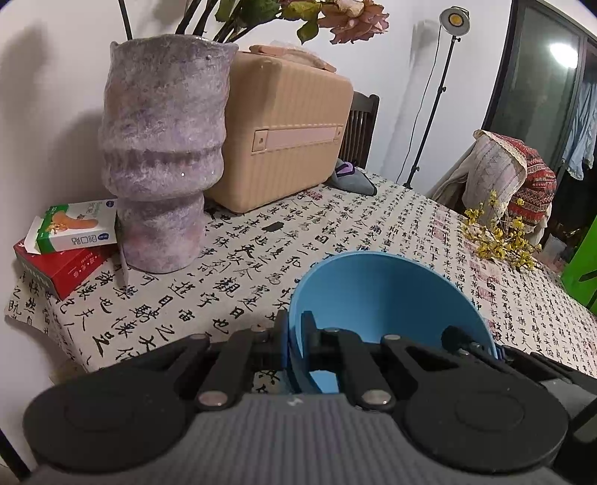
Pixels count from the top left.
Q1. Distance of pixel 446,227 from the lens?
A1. 59.3 centimeters

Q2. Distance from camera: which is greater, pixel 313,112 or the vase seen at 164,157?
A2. Pixel 313,112

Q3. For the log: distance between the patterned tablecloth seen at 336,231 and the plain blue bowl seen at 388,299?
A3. 23.6 centimeters

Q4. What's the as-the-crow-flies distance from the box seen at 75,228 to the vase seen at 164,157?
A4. 14.2 centimeters

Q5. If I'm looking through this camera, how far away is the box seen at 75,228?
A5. 23.2 centimeters

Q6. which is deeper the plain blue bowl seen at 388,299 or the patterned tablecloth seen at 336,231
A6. The patterned tablecloth

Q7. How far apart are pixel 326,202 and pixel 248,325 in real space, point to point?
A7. 33.6 centimeters

